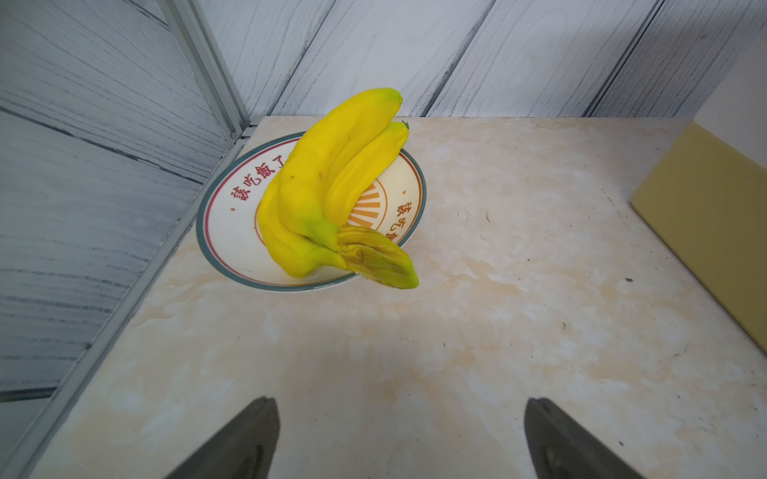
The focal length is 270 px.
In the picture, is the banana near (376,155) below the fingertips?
no
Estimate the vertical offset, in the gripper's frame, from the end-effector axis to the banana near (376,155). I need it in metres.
up by 0.052 m
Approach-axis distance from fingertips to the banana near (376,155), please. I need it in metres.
0.194 m
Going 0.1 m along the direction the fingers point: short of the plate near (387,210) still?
yes
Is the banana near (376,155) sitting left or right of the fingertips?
left
